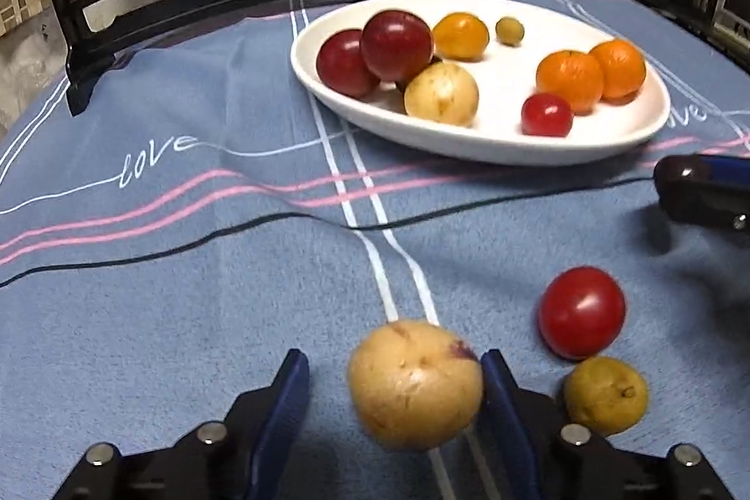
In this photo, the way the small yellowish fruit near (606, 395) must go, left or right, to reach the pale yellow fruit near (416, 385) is left.
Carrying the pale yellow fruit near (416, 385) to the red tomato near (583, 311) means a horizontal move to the right in the frame.
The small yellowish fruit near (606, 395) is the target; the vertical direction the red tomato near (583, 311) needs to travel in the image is down.
